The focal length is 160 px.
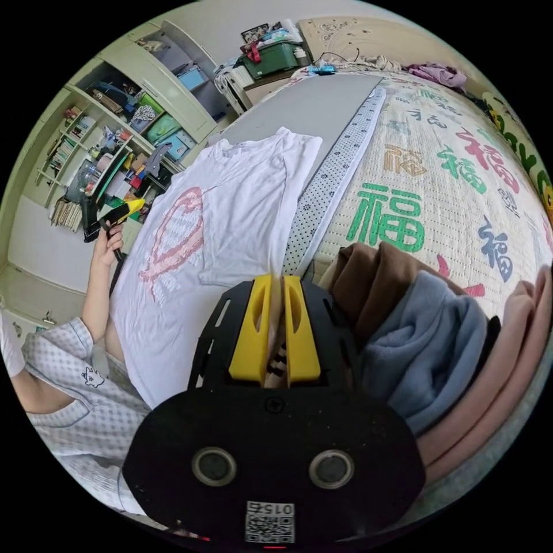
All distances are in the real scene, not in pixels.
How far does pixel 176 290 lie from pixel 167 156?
310.2 cm

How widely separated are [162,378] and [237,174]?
631 millimetres

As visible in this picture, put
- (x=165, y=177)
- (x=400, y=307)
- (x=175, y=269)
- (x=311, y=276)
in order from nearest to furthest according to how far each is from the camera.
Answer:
1. (x=400, y=307)
2. (x=311, y=276)
3. (x=175, y=269)
4. (x=165, y=177)

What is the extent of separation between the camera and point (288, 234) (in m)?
0.311

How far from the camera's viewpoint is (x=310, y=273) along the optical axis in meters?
0.286

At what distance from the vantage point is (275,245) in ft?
1.017

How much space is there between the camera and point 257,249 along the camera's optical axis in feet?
1.053

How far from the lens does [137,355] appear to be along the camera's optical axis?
39.9cm

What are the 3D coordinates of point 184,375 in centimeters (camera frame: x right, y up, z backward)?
(-20.7, -21.9, -30.9)

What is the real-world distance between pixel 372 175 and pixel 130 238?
3355mm

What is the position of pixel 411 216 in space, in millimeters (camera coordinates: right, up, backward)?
(248, 116, -214)

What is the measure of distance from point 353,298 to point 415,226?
20.9cm

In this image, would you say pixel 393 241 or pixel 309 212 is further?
pixel 309 212

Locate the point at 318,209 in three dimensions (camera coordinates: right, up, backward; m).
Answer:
(0.091, 0.142, -0.297)

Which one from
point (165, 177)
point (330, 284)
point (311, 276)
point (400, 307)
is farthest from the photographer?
point (165, 177)

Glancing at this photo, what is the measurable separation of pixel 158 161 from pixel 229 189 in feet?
7.218

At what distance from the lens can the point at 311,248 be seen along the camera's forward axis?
0.289m

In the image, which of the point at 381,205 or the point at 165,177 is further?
the point at 165,177

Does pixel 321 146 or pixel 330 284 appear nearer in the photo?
pixel 330 284

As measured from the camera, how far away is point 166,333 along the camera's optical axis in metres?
0.366

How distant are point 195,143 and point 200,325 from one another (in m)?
3.585

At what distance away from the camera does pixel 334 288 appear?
0.167 meters

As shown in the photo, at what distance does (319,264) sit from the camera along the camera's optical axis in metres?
0.282
